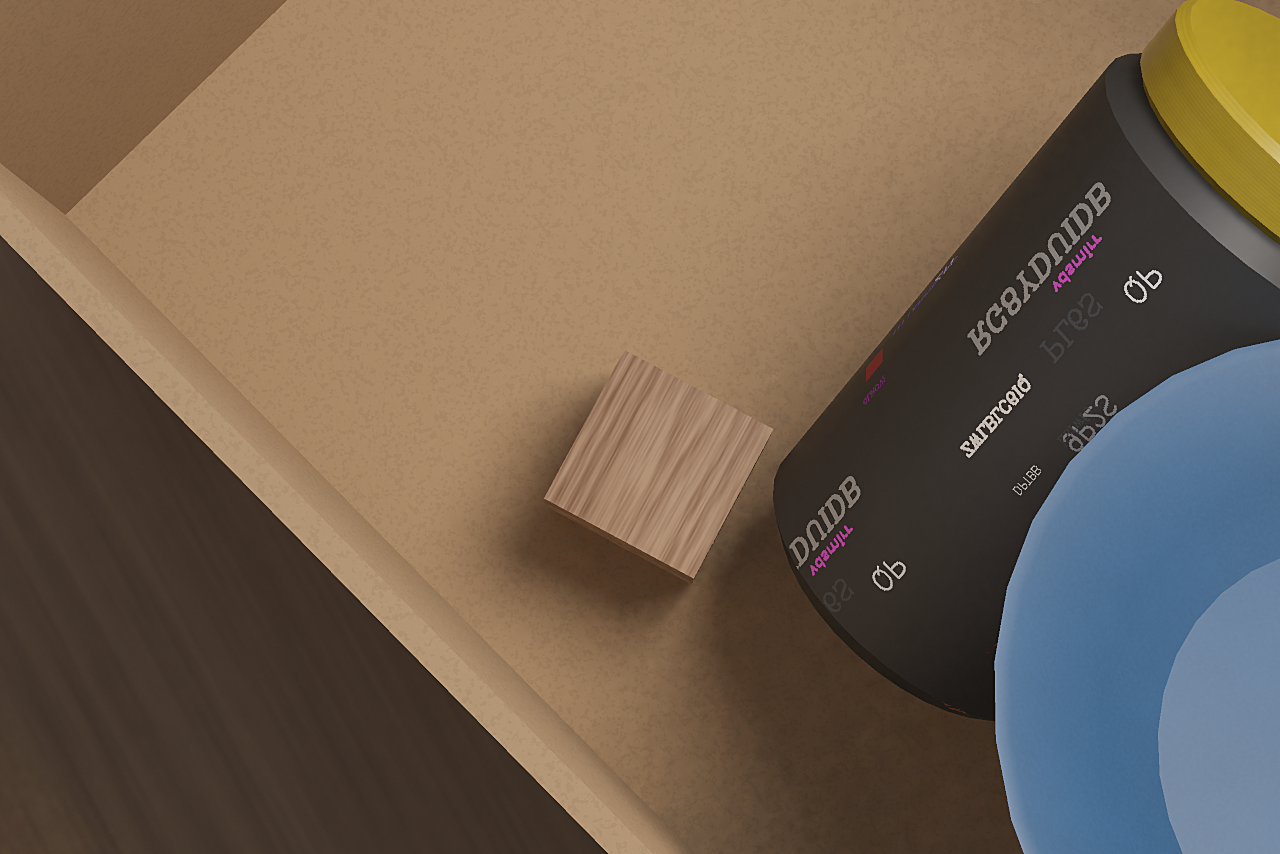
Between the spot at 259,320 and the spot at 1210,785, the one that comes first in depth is the spot at 1210,785.
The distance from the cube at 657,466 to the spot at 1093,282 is 12.0 cm.
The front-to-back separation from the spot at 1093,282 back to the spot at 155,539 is 11.7 cm.
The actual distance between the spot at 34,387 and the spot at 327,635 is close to 9.1 cm.
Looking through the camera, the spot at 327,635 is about 67.4 cm away.
